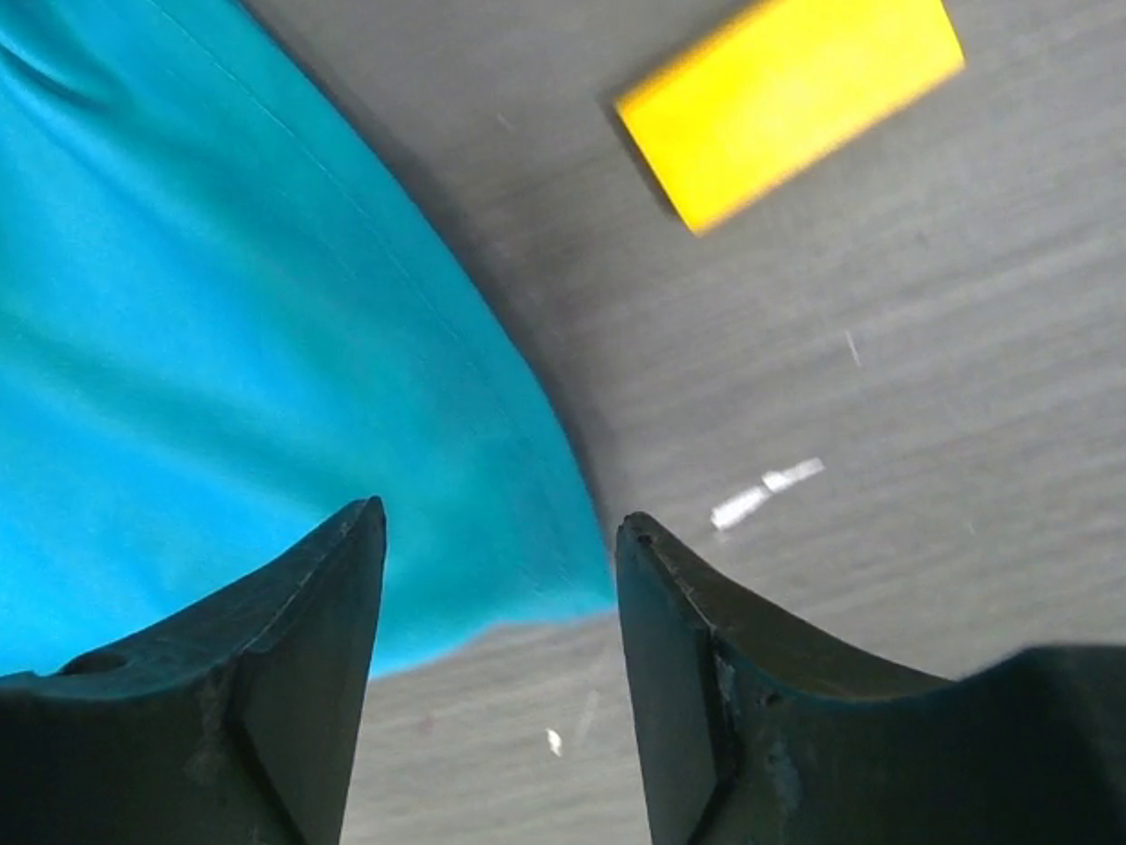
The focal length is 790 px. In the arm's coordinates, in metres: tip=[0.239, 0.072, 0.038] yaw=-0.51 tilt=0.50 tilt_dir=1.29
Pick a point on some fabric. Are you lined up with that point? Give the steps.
Fabric: at (120, 334)
Spot straight below the gripper: (514, 466)
Error right in the image ~ -0.087 m
Error up in the image ~ 0.028 m
Image right, in the arm's axes = (cos(yaw), sin(yaw)) = (cos(-0.51), sin(-0.51)) = (0.873, -0.488)
Image up, in the arm's axes = (-sin(yaw), cos(yaw)) = (0.488, 0.873)
Move = error right * image right + error up * image up = -0.087 * (0.873, -0.488) + 0.028 * (0.488, 0.873) = (-0.062, 0.067) m
New position = tip + move = (0.239, 0.072) + (-0.062, 0.067) = (0.177, 0.139) m
Distance to move = sqrt((-0.062)**2 + 0.067**2) = 0.091 m
Lined up (within 0.02 m)? 0.091 >= 0.02, so no
